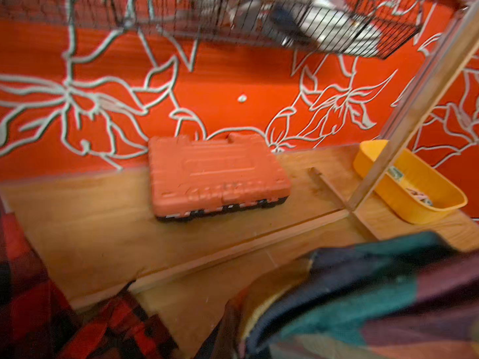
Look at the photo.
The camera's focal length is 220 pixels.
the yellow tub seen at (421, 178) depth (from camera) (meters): 0.596
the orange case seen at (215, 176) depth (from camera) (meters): 0.423
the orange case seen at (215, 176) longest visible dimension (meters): 0.263
